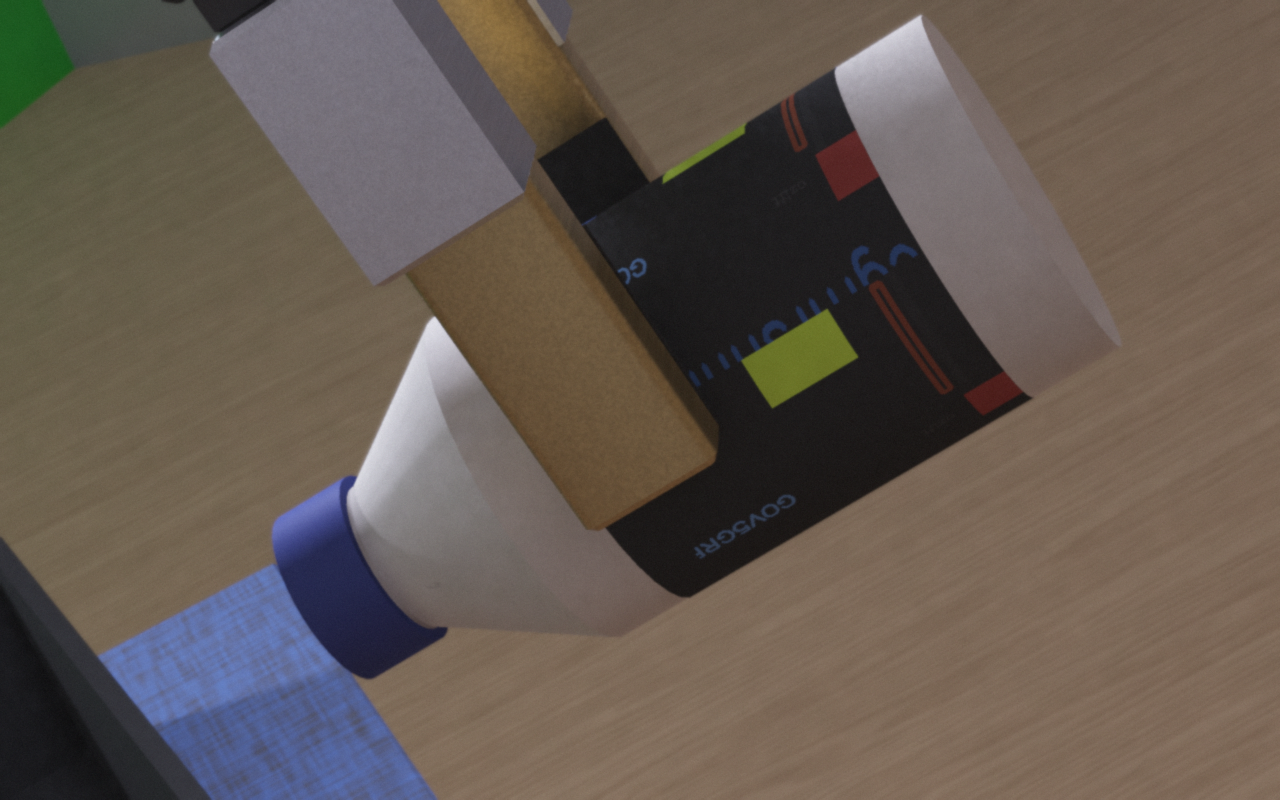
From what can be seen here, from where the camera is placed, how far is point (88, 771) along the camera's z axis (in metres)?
1.215

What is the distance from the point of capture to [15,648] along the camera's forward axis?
1.206 m

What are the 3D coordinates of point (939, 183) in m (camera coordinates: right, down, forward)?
(0.042, -0.031, 0.414)

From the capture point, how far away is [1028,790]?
7.262 feet

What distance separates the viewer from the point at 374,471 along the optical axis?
452 mm

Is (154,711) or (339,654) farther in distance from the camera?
(154,711)

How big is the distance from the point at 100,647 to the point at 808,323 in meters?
2.718

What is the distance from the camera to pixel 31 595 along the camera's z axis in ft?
3.587

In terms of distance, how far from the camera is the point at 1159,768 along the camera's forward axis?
2.175m

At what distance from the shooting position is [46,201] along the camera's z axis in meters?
4.576

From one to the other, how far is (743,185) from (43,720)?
0.851 meters

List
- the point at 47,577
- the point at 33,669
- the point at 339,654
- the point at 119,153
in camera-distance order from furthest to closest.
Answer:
1. the point at 119,153
2. the point at 47,577
3. the point at 33,669
4. the point at 339,654

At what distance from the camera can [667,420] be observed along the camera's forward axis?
0.409m

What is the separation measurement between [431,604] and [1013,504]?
2.183 meters

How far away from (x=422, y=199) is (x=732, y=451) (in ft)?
0.218

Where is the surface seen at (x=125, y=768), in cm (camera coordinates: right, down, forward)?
(-18.9, 13.6, 107.6)

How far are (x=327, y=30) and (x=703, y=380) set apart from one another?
8.0cm

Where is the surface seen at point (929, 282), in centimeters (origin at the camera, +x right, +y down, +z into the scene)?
(4.1, -1.7, 41.6)

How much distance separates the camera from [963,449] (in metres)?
2.728

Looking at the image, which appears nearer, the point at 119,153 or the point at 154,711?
the point at 154,711

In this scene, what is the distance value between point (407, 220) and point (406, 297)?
324.2cm

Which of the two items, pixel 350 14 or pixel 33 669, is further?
pixel 33 669

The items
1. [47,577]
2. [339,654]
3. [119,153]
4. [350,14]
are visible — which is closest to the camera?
[350,14]
